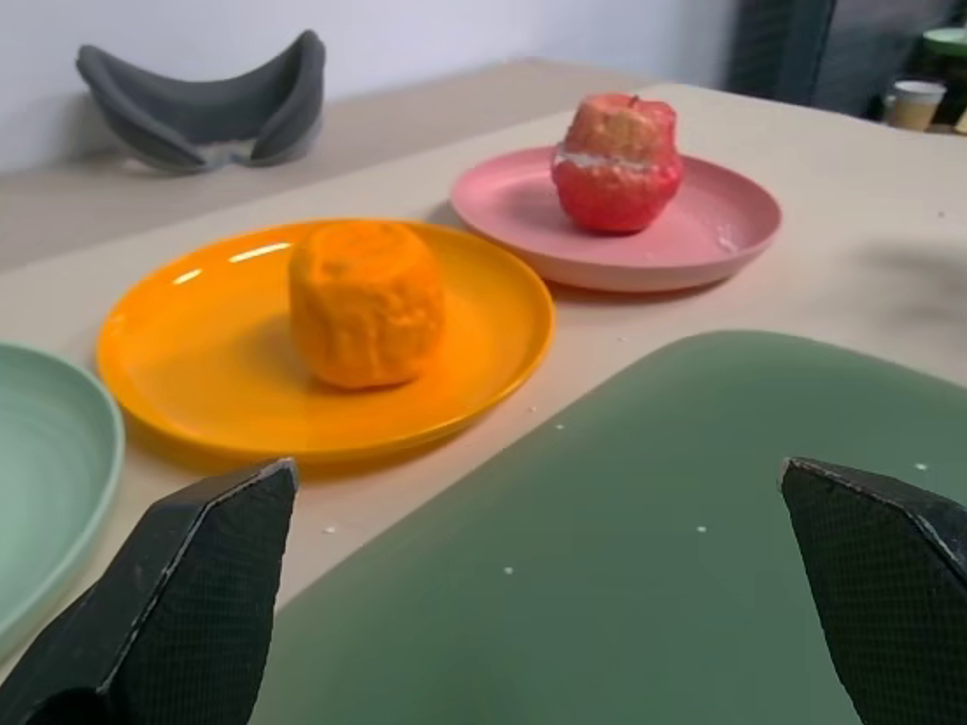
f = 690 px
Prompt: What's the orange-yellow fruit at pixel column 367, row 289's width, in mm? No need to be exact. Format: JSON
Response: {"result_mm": 60}

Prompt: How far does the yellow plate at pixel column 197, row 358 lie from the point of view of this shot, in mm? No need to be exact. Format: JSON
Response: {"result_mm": 302}

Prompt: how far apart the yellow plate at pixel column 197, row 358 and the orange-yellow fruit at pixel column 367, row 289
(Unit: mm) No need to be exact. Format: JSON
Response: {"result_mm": 97}

